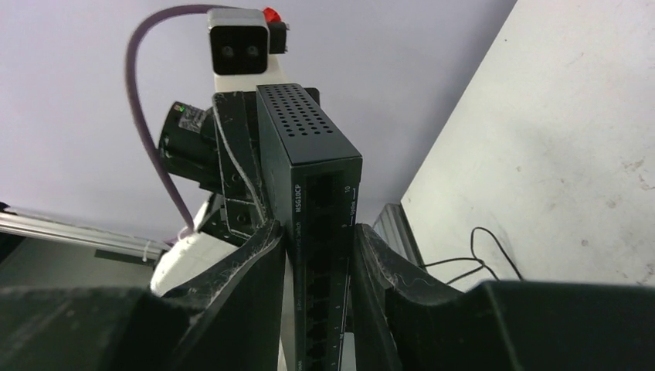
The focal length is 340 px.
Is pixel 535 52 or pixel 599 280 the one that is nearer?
pixel 599 280

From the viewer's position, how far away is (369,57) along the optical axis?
61.3 cm

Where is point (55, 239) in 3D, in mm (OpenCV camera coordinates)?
(-642, 131, 788)

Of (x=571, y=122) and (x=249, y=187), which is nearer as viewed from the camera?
(x=249, y=187)

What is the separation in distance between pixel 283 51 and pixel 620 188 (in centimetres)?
34.6

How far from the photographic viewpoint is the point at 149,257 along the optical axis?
0.837 metres

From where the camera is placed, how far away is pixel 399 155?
2.429 ft

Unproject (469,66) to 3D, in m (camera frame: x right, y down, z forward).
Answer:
(0.273, -0.224, 0.632)

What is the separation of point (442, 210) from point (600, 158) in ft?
0.908

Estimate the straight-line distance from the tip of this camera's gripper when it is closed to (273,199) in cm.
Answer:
3.4

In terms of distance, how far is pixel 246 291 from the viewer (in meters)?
0.077

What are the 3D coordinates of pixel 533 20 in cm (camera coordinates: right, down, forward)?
(31.2, -24.7, 49.7)

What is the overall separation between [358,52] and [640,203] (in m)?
0.459

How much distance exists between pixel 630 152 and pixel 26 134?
950 millimetres

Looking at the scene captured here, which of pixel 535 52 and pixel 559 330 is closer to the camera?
pixel 559 330

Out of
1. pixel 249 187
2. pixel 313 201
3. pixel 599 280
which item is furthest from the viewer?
pixel 599 280

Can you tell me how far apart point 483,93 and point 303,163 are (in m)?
0.556

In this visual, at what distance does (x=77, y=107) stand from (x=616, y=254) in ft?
2.740

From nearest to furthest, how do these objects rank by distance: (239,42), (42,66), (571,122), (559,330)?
(559,330) → (239,42) → (571,122) → (42,66)

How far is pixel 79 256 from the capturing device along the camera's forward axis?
109.65 inches

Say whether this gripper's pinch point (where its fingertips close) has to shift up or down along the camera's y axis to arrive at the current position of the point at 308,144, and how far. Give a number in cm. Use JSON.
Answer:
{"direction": "up", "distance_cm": 3.3}

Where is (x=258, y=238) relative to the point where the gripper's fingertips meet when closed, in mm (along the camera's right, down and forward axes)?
(-20, 0, -34)

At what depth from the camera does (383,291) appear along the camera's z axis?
7.7 centimetres

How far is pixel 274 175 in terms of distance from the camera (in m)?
0.154

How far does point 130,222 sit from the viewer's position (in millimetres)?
803

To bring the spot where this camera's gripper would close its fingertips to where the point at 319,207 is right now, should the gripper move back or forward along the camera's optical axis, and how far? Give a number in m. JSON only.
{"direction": "back", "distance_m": 0.030}

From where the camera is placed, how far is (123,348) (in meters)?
0.034
